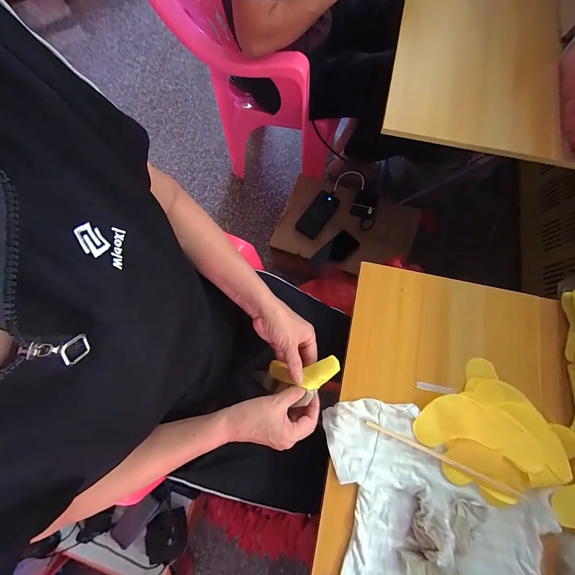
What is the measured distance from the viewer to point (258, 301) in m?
0.353

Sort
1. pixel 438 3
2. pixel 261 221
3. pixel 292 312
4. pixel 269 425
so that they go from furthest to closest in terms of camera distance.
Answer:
1. pixel 261 221
2. pixel 438 3
3. pixel 292 312
4. pixel 269 425

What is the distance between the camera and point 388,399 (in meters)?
0.384

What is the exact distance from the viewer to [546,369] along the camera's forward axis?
1.302 ft

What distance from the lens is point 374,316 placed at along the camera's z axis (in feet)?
1.362

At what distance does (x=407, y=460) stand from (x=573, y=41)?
0.821 meters

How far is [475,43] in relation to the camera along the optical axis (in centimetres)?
63.5

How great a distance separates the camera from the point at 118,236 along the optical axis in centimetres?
20.3

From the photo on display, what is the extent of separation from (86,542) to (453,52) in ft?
4.911

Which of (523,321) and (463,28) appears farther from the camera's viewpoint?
(463,28)

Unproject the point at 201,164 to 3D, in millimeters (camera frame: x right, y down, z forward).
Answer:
(-370, -528, 1089)

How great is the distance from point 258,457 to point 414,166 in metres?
1.044

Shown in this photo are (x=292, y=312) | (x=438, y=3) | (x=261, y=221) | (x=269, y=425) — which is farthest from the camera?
(x=261, y=221)

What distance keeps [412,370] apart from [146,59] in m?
1.757

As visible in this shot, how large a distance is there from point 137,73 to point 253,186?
929 mm

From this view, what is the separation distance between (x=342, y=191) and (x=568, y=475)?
0.767 meters

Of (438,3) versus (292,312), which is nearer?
(292,312)

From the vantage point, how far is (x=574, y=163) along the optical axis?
436mm

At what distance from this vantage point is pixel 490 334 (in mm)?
408

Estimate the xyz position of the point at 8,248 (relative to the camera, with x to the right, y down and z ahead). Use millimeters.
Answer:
(-136, -19, 123)

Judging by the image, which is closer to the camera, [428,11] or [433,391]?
[433,391]

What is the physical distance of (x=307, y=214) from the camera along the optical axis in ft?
2.677

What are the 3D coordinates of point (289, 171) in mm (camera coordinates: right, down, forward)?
(10, -486, 1059)
